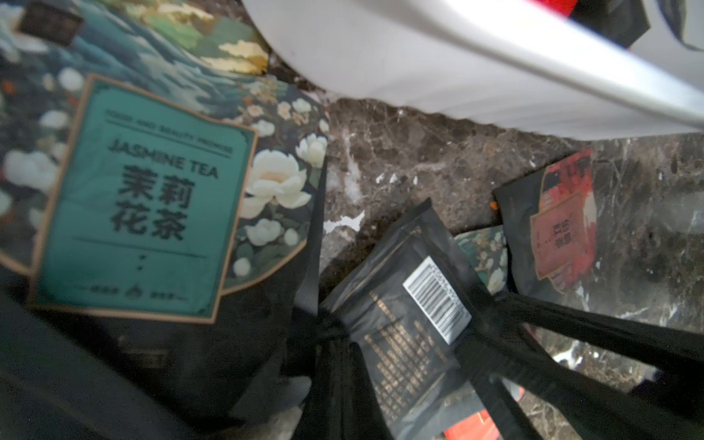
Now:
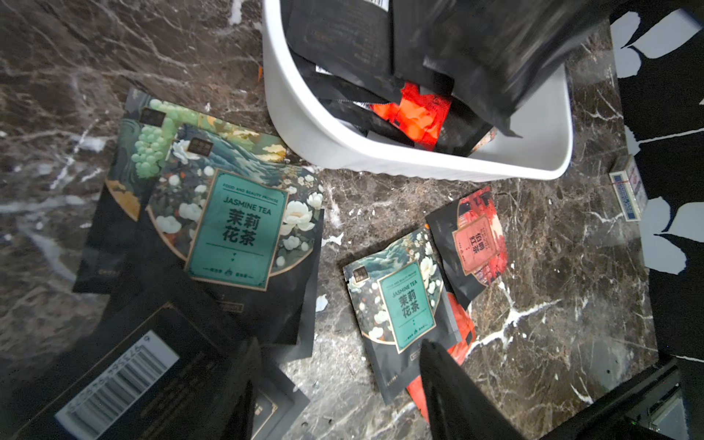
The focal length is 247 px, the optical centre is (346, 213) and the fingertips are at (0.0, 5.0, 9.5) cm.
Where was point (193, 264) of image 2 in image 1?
[49, 280]
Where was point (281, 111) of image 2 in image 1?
out of view
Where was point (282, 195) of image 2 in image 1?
[243, 138]
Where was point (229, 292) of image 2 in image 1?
[136, 330]
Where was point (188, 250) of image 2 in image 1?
[31, 254]
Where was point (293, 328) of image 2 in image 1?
[268, 388]
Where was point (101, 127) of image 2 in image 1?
out of view
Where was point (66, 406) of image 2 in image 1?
out of view
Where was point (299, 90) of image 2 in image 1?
out of view
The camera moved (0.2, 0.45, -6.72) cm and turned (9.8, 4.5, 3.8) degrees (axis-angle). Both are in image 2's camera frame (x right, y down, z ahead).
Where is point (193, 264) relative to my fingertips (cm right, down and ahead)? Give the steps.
Match in image 1: (49, 280)
Lens distortion: small
Corrected for the turn = (49, 280) rotated by (-9.8, -4.5, -3.8) degrees = (-23, 364)
Disparity in x = -23 − 193 = -216 px
Pixels from centre = -23 − 346 = -369 px
Depth = (focal length × move right − pixels from centre × move ahead) ÷ disparity = (247 × 0.2 − (-369) × (-6.72)) ÷ (-216) = (49.4 − 2479.68) ÷ (-216) = -2430.28 ÷ (-216) = 11.3 cm
Right of the camera ≈ -7.0 cm
Down from the camera ≈ 2.1 cm
Offset = (right, down, depth) − fingertips = (-7.0, 2.1, 11.3) − (0.0, 5.0, 9.5) = (-7.0, -2.9, 1.8) cm
Would the fingertips close on that exact spot? no
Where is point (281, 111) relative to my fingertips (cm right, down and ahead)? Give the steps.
Match in image 1: out of view, so can't triangulate
Estimated depth ≈ 12.1 cm
Right of the camera ≈ -3.1 cm
Down from the camera ≈ -4.7 cm
Offset = (right, down, depth) − fingertips = (-3.1, -4.7, 12.1) − (0.0, 5.0, 9.5) = (-3.1, -9.7, 2.6) cm
Would the fingertips close on that exact spot? no
